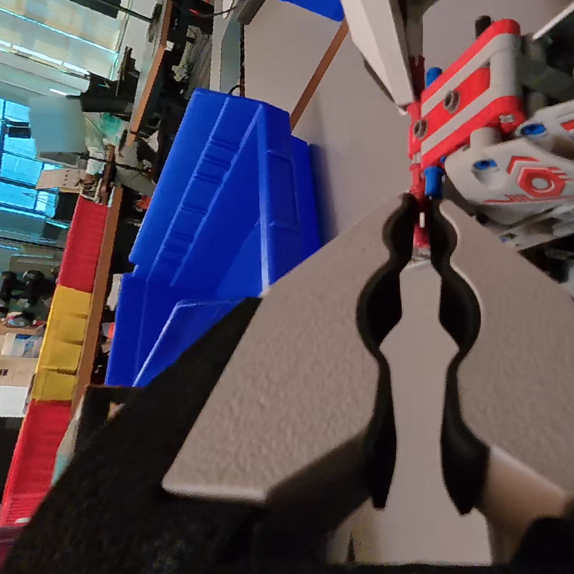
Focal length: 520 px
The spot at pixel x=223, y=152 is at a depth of 50.0 cm.
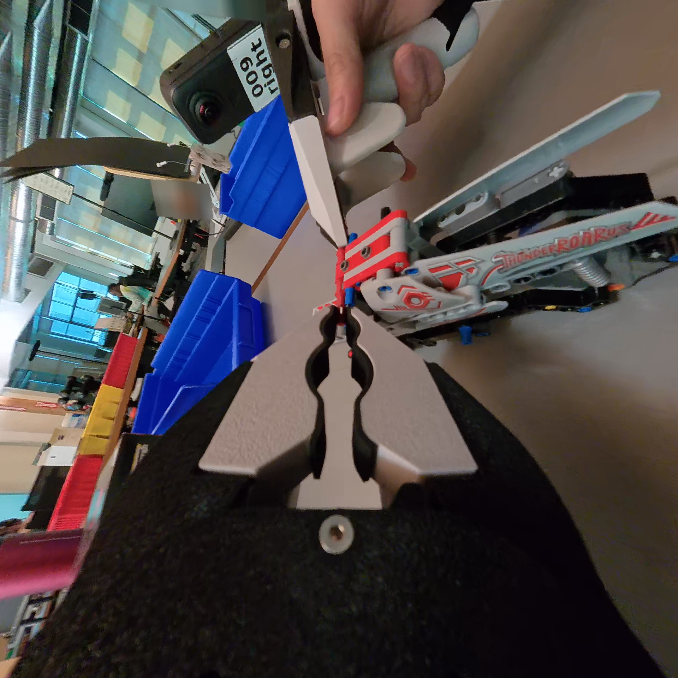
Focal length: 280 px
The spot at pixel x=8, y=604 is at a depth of 160.0 cm.
